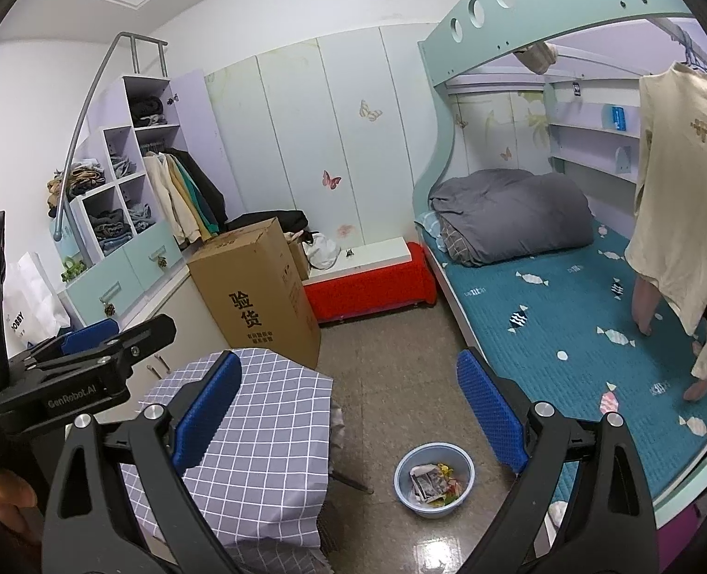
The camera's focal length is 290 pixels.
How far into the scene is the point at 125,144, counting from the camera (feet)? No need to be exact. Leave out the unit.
3

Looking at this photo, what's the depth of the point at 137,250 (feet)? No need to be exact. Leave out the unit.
3

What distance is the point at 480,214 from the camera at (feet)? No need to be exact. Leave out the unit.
4

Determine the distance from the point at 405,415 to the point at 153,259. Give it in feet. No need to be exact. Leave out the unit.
5

